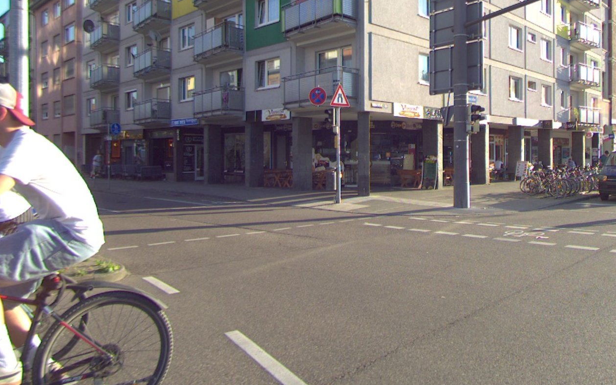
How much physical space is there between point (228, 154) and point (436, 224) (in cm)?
2004

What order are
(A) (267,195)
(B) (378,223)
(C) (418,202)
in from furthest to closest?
(A) (267,195) → (C) (418,202) → (B) (378,223)

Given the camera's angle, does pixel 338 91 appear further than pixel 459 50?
Yes

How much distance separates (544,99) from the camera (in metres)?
28.7

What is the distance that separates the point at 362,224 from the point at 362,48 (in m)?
8.44

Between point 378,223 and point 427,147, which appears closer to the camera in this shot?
point 378,223

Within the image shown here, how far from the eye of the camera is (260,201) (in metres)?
18.2

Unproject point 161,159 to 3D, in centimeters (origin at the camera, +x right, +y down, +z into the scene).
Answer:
(-927, -208, 3185)

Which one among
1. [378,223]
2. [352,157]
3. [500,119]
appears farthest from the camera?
[500,119]

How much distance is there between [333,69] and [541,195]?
8962 millimetres

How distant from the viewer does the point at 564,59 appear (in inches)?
1223

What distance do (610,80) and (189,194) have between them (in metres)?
35.8

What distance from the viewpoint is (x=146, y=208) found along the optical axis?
53.0ft

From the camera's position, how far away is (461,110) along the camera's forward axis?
14631mm

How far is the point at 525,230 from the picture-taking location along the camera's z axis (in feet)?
32.5

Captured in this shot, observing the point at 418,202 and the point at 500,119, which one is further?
the point at 500,119

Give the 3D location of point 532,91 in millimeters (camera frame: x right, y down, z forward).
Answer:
(13179, -5685, 27134)

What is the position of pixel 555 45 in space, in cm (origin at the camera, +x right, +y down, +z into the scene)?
(1589, -903, 2929)

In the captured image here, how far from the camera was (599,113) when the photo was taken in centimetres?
3253

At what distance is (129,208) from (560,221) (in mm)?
12544

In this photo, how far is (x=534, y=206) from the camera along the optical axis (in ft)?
49.0

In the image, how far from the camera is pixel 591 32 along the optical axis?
103 ft

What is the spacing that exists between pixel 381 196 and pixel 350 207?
2.62 meters
